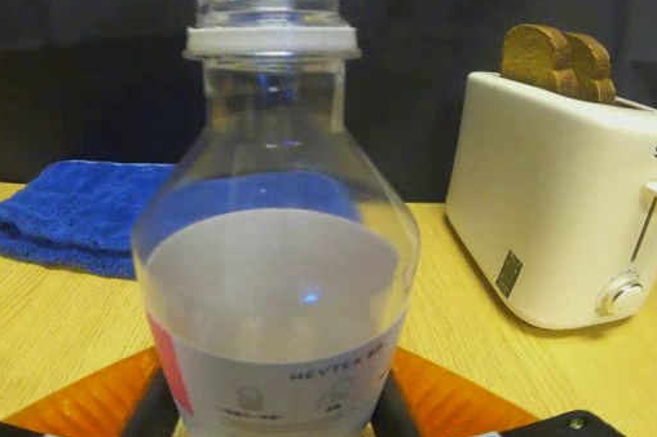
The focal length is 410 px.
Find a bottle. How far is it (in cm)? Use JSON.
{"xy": [274, 228], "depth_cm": 7.5}
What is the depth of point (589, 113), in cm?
17.1
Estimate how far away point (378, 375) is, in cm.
8.8
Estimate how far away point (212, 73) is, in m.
0.08
